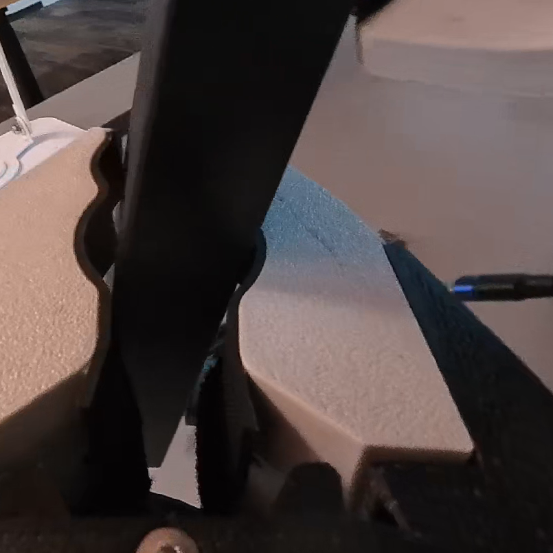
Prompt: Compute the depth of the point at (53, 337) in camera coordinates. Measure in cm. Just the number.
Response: 7.4

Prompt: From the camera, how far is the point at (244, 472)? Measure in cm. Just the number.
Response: 8.6

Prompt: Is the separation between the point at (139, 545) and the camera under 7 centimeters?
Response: yes

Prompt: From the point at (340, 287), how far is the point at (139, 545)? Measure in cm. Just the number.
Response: 4.7

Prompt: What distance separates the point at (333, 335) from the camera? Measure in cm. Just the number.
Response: 8.1

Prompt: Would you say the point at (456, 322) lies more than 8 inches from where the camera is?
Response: no

